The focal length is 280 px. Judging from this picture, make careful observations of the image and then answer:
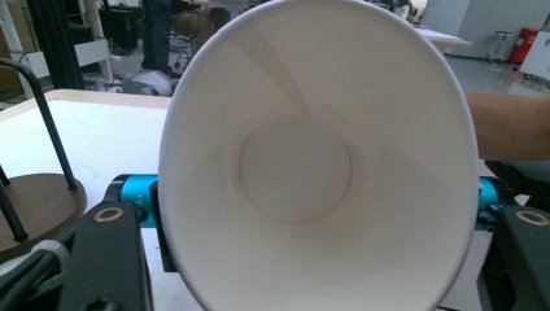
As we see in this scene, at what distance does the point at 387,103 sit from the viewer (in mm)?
84

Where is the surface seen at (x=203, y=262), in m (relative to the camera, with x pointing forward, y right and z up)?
(0.072, -0.018, -0.027)

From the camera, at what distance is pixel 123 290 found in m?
0.047

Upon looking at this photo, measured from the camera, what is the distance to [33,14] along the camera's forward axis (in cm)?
102.1

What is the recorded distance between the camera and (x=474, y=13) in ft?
12.256

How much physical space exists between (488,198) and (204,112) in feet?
0.271

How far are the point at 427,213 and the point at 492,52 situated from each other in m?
5.031

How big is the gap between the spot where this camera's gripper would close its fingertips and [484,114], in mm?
284

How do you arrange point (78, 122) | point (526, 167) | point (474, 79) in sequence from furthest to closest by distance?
point (474, 79) → point (78, 122) → point (526, 167)

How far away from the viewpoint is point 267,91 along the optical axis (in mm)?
90

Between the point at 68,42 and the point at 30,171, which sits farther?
the point at 68,42

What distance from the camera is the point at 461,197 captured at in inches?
2.81

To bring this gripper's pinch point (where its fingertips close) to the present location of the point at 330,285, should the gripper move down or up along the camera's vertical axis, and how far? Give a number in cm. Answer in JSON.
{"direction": "down", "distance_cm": 3.1}

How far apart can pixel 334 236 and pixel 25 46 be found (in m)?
2.250

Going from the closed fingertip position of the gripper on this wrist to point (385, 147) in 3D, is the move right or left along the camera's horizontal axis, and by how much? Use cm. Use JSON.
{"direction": "right", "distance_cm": 2.5}

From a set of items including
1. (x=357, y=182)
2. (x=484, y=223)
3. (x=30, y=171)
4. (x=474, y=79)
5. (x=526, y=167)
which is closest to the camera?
(x=484, y=223)

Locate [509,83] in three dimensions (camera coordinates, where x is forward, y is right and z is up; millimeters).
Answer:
(3143, 2634, 812)

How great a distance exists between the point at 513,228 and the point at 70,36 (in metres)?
1.438

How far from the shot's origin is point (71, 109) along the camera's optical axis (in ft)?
1.517

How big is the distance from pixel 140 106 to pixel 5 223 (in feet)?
1.022

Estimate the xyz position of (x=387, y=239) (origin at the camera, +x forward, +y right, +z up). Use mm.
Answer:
(84, 34, -25)

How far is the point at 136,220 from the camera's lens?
65mm

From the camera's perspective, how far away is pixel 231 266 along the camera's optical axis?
0.078 m

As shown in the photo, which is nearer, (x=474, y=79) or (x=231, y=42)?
(x=231, y=42)

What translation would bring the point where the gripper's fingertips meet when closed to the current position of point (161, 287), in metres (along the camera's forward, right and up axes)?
(0.094, -0.094, -0.090)

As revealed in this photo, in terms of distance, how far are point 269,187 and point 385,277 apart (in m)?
0.047

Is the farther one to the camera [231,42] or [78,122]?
[78,122]
